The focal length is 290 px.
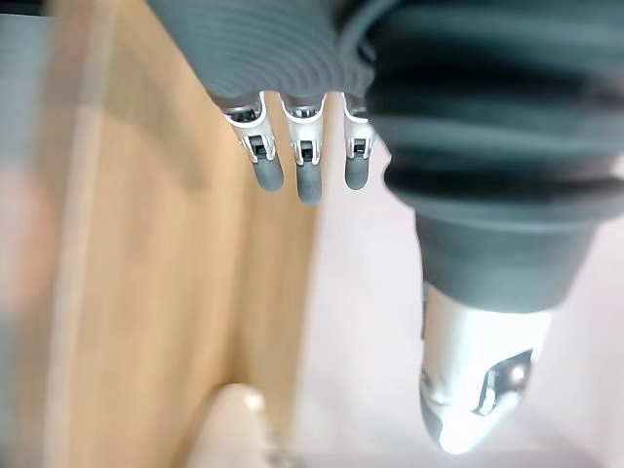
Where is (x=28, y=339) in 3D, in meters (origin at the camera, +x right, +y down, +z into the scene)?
(-0.112, 0.038, 0.112)

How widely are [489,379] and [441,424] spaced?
0.02 meters

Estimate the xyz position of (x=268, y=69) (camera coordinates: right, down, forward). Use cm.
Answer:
(-1.2, -4.0, 6.8)

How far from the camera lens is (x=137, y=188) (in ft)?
0.45

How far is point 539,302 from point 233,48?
0.08 meters

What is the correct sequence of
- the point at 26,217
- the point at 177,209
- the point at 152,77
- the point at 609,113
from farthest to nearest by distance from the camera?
the point at 177,209
the point at 152,77
the point at 26,217
the point at 609,113

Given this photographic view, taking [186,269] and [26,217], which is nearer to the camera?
[26,217]

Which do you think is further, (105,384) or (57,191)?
(105,384)

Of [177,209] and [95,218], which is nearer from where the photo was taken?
[95,218]

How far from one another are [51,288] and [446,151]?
5.91 inches

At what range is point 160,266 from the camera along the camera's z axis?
0.16 m

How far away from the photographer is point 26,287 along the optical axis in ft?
0.37

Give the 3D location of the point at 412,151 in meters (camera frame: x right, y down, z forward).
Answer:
(0.016, -0.016, 0.051)

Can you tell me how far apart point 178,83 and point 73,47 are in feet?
0.14

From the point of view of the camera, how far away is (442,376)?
6.3 cm

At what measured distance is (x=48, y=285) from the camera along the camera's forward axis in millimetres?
118

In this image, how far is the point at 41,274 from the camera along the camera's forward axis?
0.12m

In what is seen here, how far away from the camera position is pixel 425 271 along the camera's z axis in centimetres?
6.0

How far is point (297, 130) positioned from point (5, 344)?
6.33 inches

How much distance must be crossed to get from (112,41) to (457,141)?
0.14m

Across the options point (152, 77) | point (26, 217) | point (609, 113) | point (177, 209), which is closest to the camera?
point (609, 113)

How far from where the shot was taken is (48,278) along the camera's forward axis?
0.386ft

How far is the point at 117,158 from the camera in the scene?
128 millimetres
